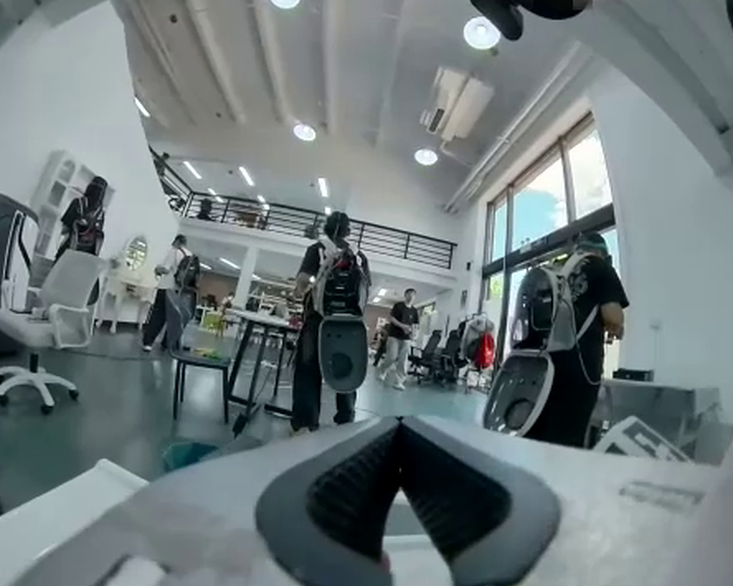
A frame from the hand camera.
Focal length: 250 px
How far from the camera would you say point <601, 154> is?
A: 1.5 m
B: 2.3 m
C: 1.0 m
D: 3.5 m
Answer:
B
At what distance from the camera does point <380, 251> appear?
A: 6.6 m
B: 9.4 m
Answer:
A
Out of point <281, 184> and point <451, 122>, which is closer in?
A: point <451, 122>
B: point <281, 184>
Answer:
A
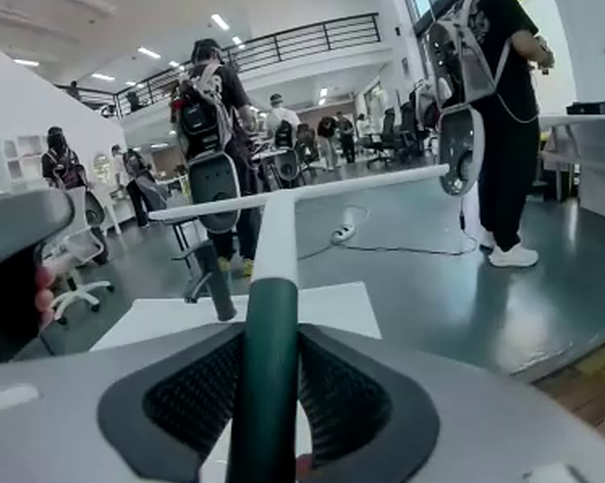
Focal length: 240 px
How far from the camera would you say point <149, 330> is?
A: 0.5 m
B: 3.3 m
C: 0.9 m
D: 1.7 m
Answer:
A
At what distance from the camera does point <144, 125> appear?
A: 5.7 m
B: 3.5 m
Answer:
A
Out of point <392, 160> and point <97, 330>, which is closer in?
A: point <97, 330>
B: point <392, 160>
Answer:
A
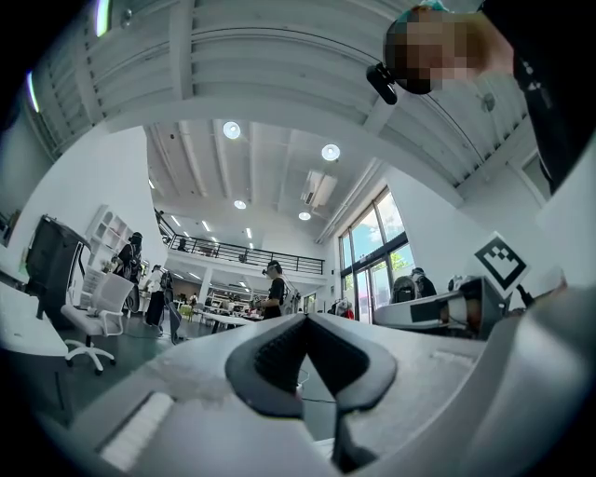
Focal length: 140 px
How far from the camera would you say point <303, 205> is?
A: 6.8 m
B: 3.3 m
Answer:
A
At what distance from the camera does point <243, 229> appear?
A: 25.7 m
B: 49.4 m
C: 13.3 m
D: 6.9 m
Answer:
D
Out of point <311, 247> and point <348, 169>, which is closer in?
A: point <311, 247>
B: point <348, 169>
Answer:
B
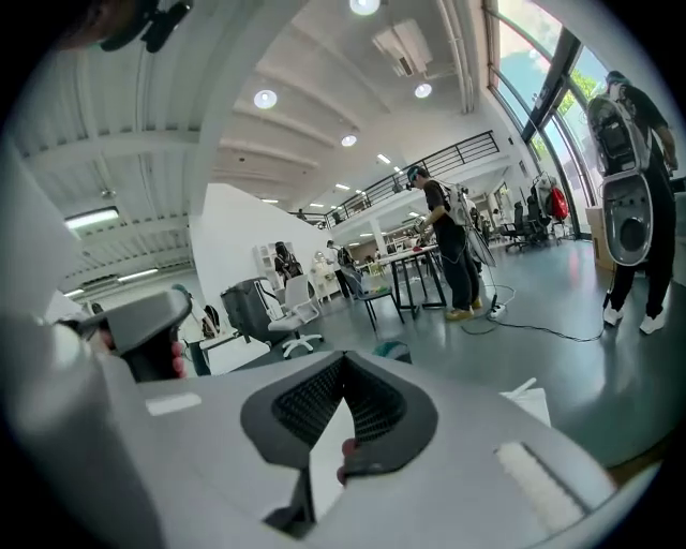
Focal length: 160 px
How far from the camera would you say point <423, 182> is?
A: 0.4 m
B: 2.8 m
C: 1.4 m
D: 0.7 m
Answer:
C
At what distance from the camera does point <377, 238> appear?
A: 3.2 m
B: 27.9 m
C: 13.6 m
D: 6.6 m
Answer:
D
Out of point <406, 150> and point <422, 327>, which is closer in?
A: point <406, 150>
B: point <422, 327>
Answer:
B
